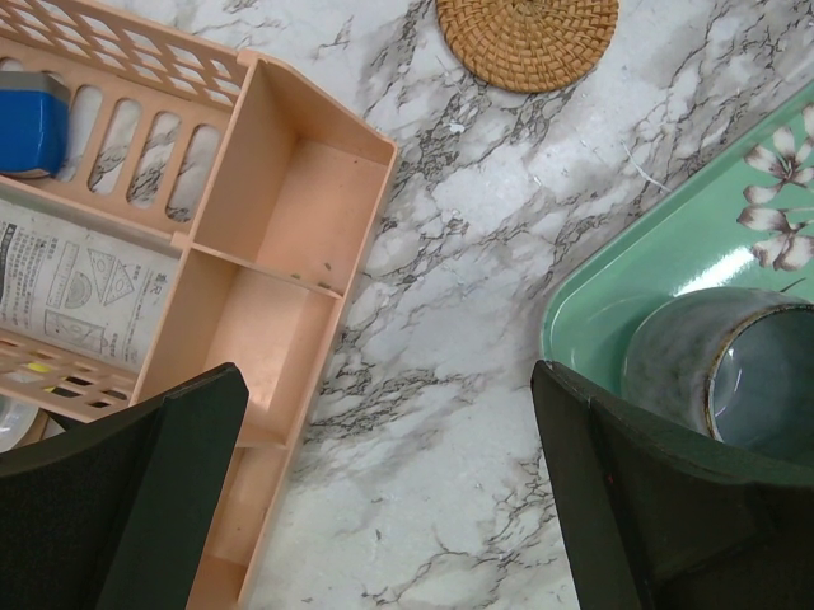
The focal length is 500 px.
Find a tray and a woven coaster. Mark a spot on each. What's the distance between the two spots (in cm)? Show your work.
Tray: at (725, 231), depth ≈ 29.1 cm
Woven coaster: at (524, 45), depth ≈ 29.0 cm
Gap across the image ≈ 16.1 cm
Depth gap = 29.1 − 29.0 = 0.1 cm
Distance = √(gap across the image² + depth gap²) = √(16.1² + 0.1²) = 16.1 cm
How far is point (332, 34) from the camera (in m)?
0.292
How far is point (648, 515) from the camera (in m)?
0.080
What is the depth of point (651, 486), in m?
0.079
